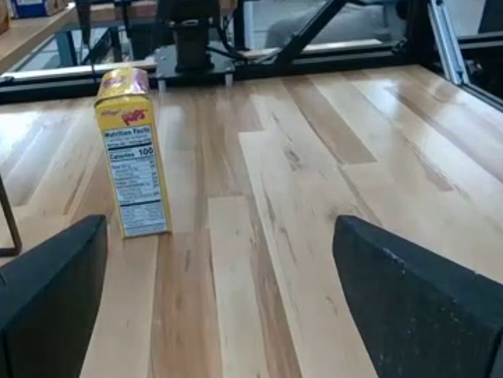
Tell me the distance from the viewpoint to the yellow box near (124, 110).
roughly 33.2 centimetres
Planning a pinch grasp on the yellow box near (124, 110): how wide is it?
roughly 3.9 centimetres
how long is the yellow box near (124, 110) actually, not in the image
roughly 13.9 centimetres
